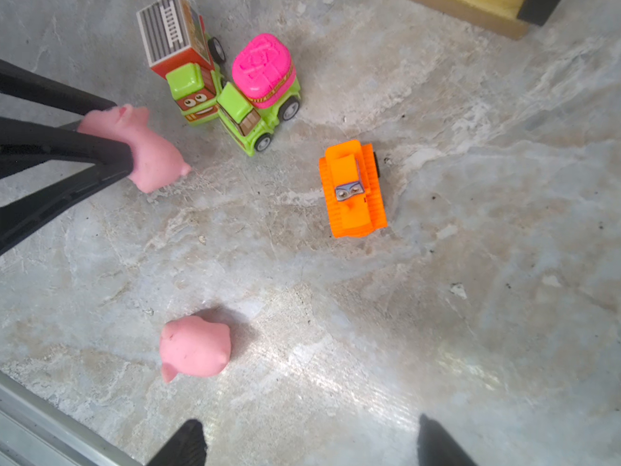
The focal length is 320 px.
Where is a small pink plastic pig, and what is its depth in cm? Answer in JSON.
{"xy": [193, 339], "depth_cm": 18.1}
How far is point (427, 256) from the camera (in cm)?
17.2
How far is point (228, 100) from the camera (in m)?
0.165
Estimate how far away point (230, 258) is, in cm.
20.0
